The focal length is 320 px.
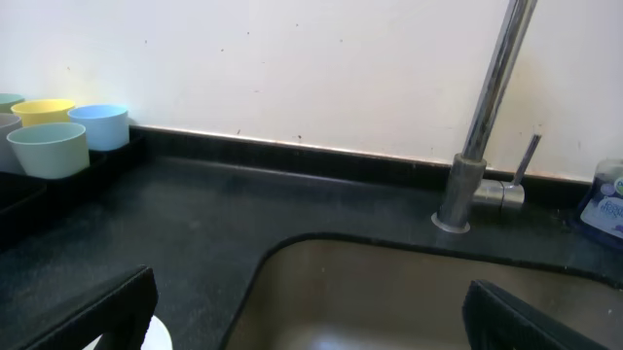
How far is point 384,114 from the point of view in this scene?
46.1 cm

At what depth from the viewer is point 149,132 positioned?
515 mm

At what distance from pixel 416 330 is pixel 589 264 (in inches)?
8.97

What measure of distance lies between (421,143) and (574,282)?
0.242 meters

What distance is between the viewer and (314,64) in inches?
17.54

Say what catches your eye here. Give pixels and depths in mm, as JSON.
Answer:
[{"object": "tap", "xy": [487, 126], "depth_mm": 346}, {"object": "blue bottle", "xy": [606, 206], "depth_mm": 390}]

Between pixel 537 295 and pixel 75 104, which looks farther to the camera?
pixel 75 104

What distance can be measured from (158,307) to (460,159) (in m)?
0.346

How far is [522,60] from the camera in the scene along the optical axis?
40.9 cm

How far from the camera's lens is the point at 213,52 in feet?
1.502

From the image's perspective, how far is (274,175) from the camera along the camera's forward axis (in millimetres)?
501

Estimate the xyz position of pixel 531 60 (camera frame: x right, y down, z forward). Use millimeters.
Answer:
(286, -152, 408)

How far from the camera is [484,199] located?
37.8 cm

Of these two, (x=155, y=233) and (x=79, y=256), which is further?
(x=155, y=233)

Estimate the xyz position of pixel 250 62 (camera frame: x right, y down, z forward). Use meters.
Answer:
(-0.085, -0.166, 0.457)

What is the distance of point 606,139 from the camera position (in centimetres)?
43.6

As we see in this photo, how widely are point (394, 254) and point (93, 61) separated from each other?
1.718 feet

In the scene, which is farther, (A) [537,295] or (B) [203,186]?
(B) [203,186]
